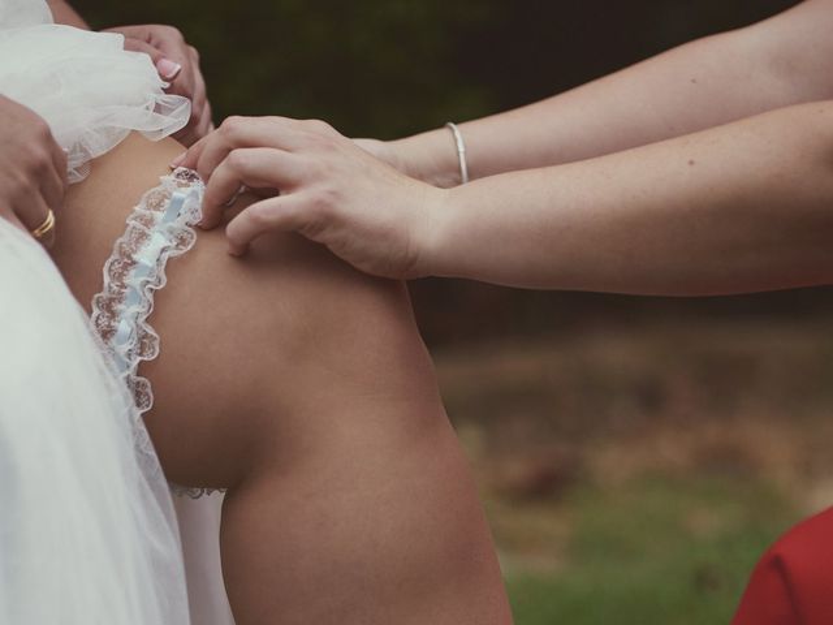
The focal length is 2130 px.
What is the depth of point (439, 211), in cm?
120.9
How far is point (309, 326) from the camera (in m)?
1.170
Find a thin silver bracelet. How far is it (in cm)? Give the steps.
Pixel: (460, 151)
Edges: (452, 121), (467, 182)
Apparent size = √((467 − 452)² + (182 − 121)²) = 63 px
Physical size ≈ 4.2 cm
Depth = focal length × physical size ÷ apparent size = 2130 × 4.2 ÷ 63 = 142.0 cm
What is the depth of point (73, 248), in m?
1.181
